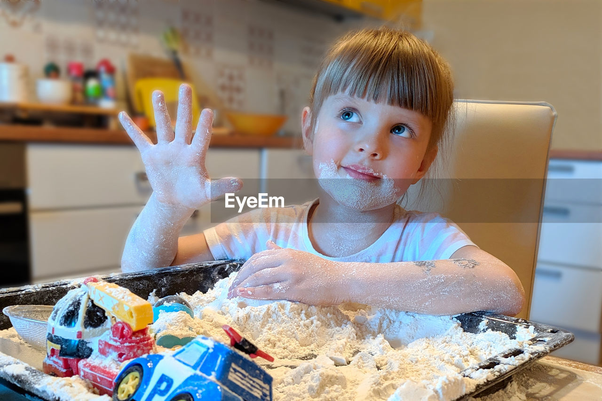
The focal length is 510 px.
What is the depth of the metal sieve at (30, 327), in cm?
46.2
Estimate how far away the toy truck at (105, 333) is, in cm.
37.0
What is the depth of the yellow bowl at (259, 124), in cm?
224.6
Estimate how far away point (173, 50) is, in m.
2.254
